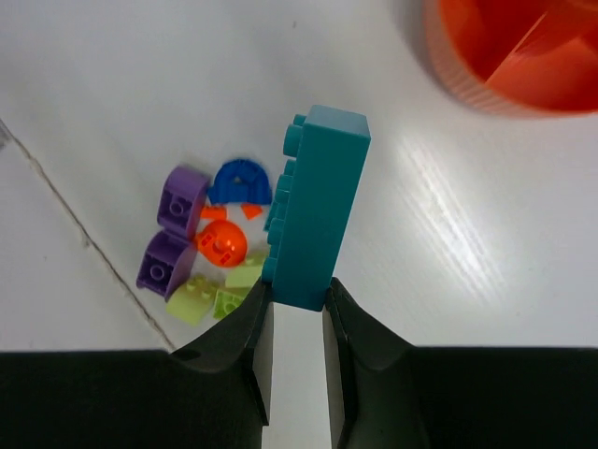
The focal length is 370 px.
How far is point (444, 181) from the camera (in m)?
0.301
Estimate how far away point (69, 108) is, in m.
0.348
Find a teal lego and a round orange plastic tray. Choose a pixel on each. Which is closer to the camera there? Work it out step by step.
Teal lego: pixel (329, 140), depth ≈ 10.8 cm
Round orange plastic tray: pixel (480, 51), depth ≈ 26.7 cm
Depths: 10.8 < 26.7
Closer: teal lego
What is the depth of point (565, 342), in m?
0.313
